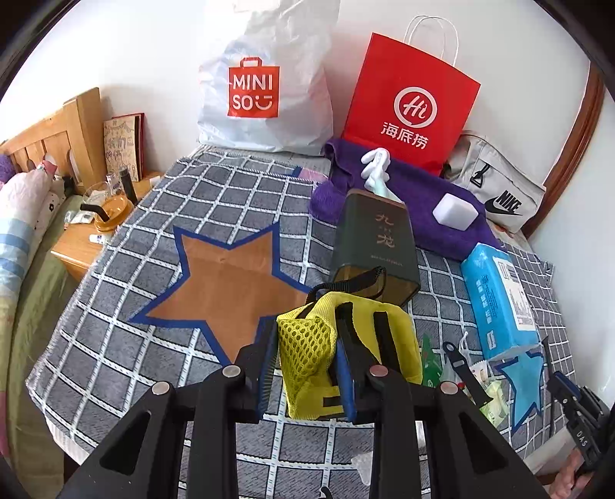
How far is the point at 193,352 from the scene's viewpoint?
7.01 inches

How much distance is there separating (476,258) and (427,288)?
94 millimetres

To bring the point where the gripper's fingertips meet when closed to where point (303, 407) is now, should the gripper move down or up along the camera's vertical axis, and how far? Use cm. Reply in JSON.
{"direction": "down", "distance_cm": 3.3}

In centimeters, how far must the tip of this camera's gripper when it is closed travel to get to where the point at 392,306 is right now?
5.8

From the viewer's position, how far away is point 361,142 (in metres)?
0.412

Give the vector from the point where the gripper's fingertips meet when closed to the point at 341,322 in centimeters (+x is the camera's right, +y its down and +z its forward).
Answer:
(1.8, -0.8, -1.9)

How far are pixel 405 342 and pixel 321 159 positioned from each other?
0.382m

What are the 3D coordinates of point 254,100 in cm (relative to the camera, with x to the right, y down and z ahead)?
(-7.5, -25.3, 28.9)

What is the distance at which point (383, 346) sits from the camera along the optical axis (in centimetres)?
12.2

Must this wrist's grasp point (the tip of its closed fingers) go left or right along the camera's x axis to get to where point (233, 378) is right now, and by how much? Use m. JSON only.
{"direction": "left", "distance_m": 0.024}

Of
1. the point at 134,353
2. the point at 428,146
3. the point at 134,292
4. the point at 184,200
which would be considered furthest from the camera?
the point at 428,146

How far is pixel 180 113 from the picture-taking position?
469 mm

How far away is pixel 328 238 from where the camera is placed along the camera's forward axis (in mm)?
290

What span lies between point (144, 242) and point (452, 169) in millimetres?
584

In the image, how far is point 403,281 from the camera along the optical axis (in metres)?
0.194

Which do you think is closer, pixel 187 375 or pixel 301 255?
pixel 187 375

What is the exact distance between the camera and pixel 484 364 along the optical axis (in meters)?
0.201

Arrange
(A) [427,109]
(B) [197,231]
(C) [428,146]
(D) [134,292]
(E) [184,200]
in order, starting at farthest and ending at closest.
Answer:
(C) [428,146], (A) [427,109], (E) [184,200], (B) [197,231], (D) [134,292]

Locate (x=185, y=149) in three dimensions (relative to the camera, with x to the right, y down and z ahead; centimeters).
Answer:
(-33.9, -33.5, 55.6)

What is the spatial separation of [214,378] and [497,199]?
61.8 cm

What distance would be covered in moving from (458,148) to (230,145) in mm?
491

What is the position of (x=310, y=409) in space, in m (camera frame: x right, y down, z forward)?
(0.003, 0.070, 0.101)

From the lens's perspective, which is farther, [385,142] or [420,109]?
[385,142]

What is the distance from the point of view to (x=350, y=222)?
225mm

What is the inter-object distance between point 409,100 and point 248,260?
0.393m

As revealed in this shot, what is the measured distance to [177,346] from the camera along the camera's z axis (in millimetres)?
177

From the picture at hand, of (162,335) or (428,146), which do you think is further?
(428,146)
